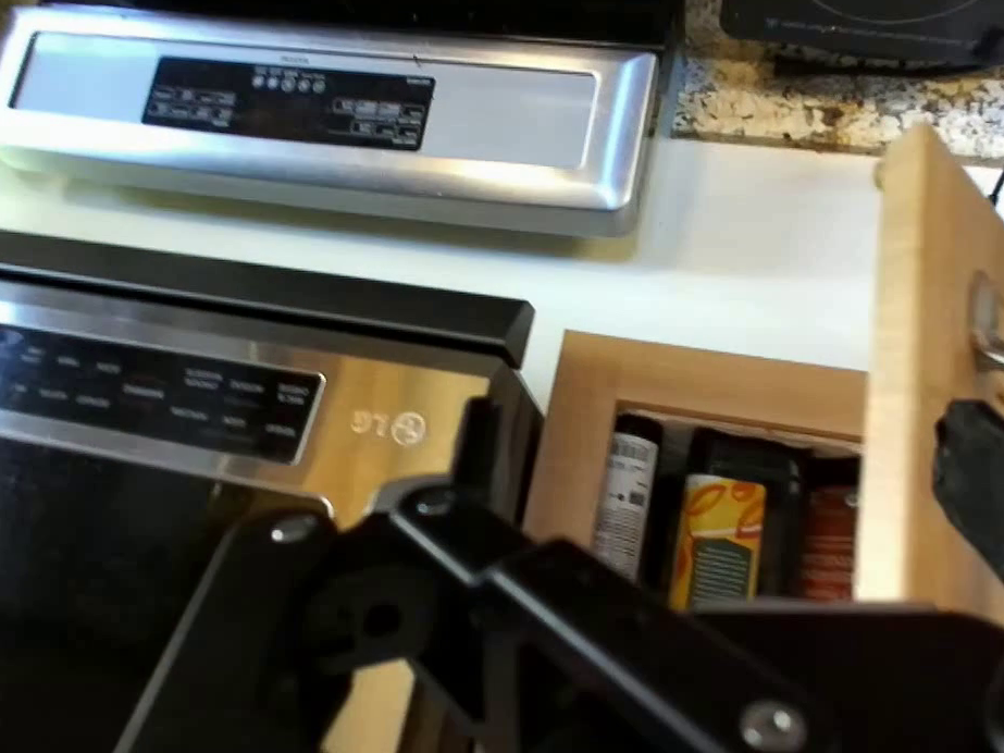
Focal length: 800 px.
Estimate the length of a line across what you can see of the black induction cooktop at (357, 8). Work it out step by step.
Actual size ≈ 60.9 cm
Endpoints: (148, 8), (679, 8)
Size in the image = 679 - 148 = 531 px
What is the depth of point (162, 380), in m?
0.441
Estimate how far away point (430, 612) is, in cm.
11.7
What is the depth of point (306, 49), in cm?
84.4
